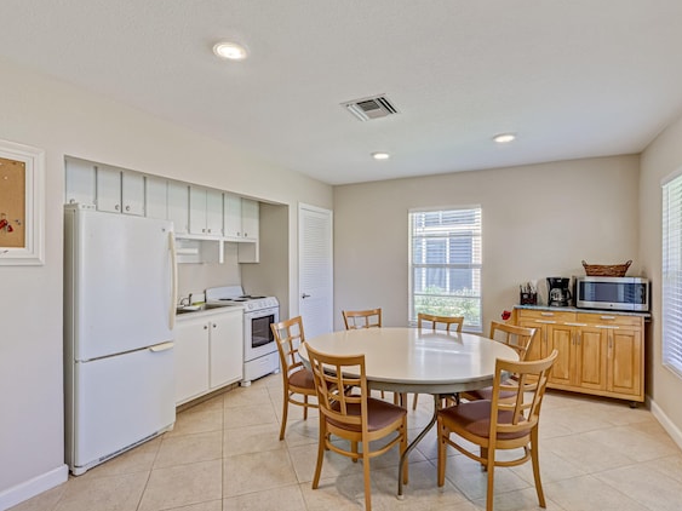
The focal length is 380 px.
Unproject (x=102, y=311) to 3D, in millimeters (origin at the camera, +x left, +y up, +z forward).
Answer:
(1583, -373, 2461)

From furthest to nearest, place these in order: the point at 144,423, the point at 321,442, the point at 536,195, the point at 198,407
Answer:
the point at 536,195 > the point at 198,407 > the point at 144,423 > the point at 321,442

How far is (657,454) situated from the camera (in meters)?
2.77

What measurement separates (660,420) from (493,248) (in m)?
2.12

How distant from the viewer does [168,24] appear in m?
1.74

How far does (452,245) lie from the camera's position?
4781mm

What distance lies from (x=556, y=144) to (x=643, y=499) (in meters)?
2.83

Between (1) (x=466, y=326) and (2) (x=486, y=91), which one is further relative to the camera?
(1) (x=466, y=326)

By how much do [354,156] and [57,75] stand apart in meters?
2.55

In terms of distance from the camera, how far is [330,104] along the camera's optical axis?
2.65m

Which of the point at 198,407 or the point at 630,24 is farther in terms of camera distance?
the point at 198,407

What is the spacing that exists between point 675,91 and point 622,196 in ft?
5.76

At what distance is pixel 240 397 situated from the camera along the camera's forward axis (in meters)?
3.76

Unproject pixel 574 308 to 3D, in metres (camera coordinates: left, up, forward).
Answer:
(-2.36, -0.53, 3.93)

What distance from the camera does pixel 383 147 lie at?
12.0ft

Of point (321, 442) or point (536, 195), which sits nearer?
point (321, 442)

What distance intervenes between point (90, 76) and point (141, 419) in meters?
2.32

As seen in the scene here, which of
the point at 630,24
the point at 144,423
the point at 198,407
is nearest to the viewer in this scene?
the point at 630,24

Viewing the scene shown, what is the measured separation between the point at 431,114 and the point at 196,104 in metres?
1.71

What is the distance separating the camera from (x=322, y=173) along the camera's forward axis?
15.5ft

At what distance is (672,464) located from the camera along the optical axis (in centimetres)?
264

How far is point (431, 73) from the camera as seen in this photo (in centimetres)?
223

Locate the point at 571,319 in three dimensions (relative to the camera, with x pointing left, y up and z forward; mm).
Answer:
(-2268, -627, 3833)
